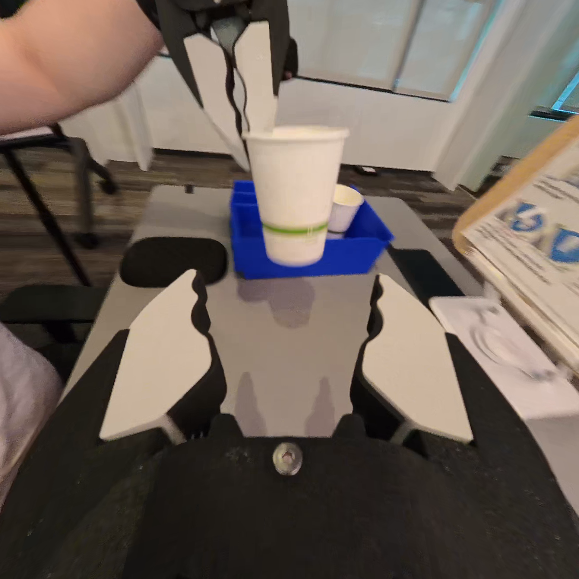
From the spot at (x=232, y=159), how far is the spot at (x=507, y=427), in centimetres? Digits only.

305.5

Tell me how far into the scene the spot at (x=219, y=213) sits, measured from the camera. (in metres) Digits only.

0.611

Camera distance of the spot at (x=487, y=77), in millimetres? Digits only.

2466

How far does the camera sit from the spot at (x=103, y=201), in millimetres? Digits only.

1827

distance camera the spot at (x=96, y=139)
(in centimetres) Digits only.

216.4

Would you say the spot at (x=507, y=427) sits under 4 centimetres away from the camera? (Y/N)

N

